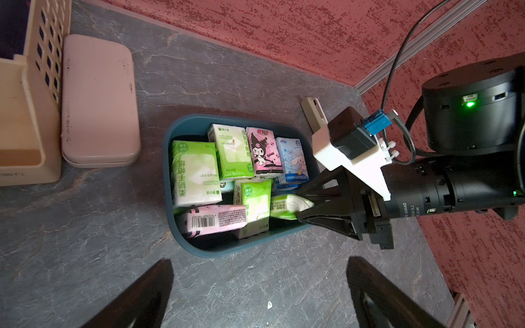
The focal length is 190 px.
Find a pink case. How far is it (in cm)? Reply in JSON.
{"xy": [101, 134], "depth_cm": 20.7}
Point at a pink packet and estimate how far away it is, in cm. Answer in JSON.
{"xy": [265, 157], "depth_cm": 28.1}
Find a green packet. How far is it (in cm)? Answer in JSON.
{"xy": [288, 204], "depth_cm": 25.4}
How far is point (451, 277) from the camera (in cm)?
58.5
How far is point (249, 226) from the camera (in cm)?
25.3
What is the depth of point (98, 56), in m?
0.235
